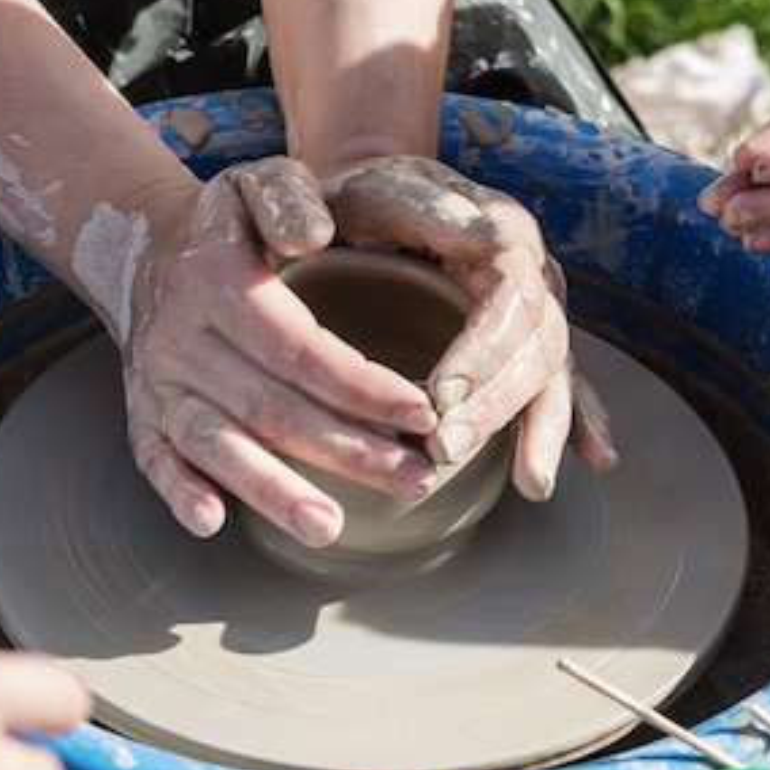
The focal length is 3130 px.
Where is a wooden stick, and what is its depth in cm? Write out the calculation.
Pixel: (652, 717)
Opposite edges: (559, 660), (738, 768)
Size in pixels = sqrt((738 - 559)**2 + (768 - 660)**2) = 209 px
Real size ~ 7.3 cm
Distance = focal length * real size / size in pixels = 3130 * 7.3 / 209 = 109.3 cm
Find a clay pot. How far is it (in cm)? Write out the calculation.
Pixel: (410, 348)
Opposite edges: (386, 253), (389, 581)
Size in pixels = sqrt((389 - 386)**2 + (581 - 253)**2) = 328 px
Real size ~ 12.8 cm
Distance = focal length * real size / size in pixels = 3130 * 12.8 / 328 = 122.1 cm
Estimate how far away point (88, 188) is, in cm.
123.2
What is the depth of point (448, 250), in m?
1.207
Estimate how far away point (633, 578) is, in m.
1.240
